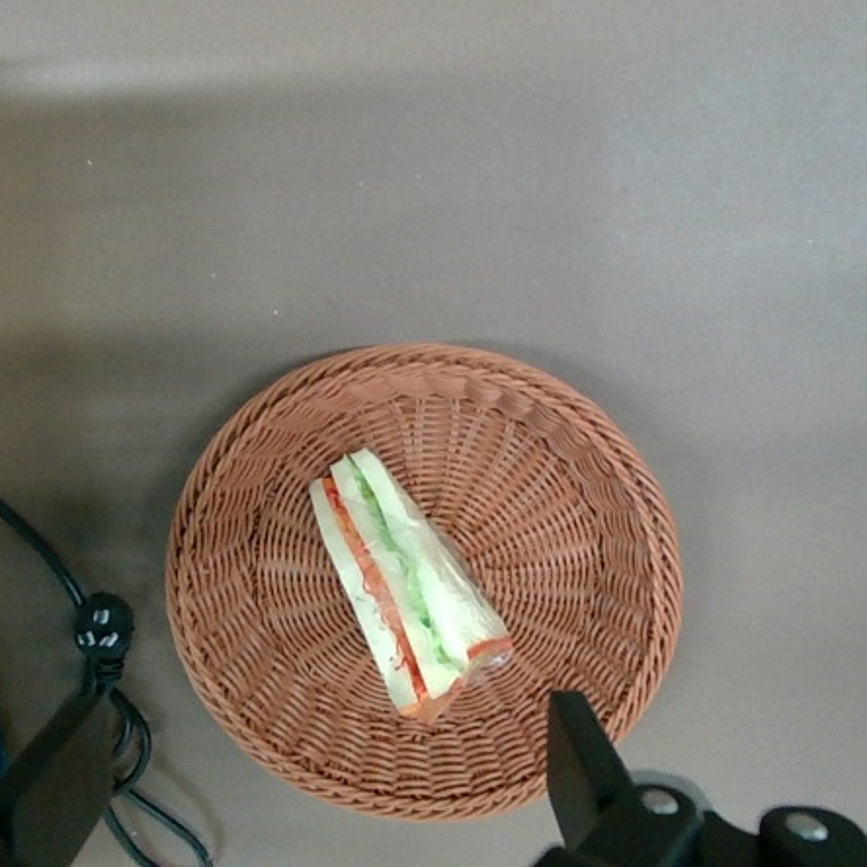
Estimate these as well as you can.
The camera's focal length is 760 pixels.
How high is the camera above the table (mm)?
The camera is at 451 mm.

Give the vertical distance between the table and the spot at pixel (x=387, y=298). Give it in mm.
It's 0 mm up.

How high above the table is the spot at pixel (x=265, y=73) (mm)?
It's 0 mm up.

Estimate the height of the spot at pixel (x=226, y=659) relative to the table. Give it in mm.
It's 41 mm up.

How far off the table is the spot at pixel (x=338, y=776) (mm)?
Its height is 48 mm.

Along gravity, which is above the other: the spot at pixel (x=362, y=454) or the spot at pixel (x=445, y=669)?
The spot at pixel (x=445, y=669) is higher.

